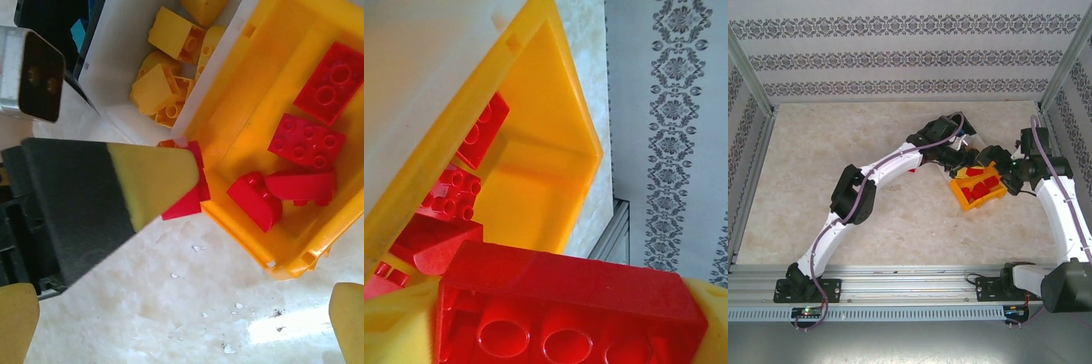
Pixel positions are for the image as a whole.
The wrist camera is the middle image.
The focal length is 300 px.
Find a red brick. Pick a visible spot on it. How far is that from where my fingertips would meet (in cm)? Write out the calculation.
Where the fingertips would meet: at (566, 293), depth ≈ 9.4 cm
Red brick: at (569, 299), depth ≈ 6.8 cm
Forward = object depth - fingertip depth = 6.8 - 9.4 = -2.6 cm
Right of the fingertips ≈ 0.0 cm
Down from the fingertips ≈ -0.8 cm
Distance = sqrt(forward^2 + right^2 + down^2) = sqrt((-2.6)^2 + 0.0^2 + (-0.8)^2) = 2.7 cm
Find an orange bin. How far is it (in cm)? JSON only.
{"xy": [542, 200], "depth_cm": 20.3}
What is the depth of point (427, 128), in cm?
8.8
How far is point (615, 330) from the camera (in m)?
0.070
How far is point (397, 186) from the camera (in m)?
0.083
